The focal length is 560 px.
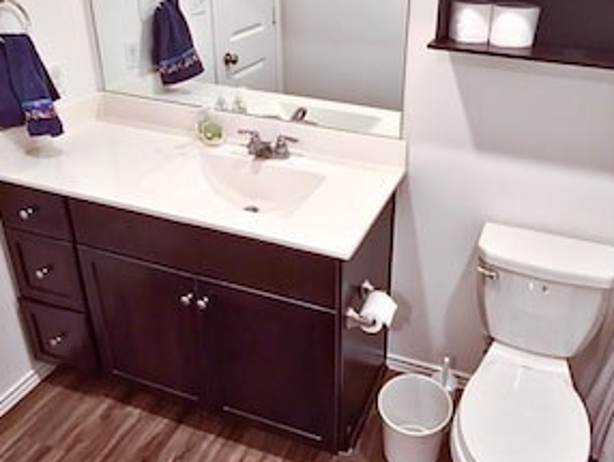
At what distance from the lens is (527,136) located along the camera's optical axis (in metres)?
1.56

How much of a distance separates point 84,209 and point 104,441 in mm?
790

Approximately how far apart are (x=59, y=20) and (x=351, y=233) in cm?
126

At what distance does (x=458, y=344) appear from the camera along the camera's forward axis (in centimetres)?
203

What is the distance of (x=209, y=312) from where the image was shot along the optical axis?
5.65ft

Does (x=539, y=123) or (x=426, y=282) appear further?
(x=426, y=282)

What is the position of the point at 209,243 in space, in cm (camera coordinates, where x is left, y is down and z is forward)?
(25, 2, 159)

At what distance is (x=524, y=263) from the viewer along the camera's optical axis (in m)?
1.54

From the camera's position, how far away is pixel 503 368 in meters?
1.64

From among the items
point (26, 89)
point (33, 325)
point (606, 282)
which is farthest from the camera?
point (33, 325)

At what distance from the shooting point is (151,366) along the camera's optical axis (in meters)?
1.97

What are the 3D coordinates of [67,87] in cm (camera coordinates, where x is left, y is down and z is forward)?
(81, -52, 203)

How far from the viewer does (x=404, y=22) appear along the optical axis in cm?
157

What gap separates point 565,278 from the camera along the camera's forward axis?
151 cm

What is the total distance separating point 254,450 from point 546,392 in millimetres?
945

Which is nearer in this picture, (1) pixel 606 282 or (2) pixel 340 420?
(1) pixel 606 282

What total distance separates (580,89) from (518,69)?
0.18 metres

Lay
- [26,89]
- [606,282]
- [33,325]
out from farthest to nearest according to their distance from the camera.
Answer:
[33,325] → [26,89] → [606,282]

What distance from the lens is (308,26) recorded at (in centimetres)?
173

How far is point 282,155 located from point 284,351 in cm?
62

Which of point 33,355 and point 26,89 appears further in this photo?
point 33,355

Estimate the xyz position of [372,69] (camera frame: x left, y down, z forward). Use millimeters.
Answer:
(-213, -512, 1701)

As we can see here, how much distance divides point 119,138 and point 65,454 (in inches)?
40.3
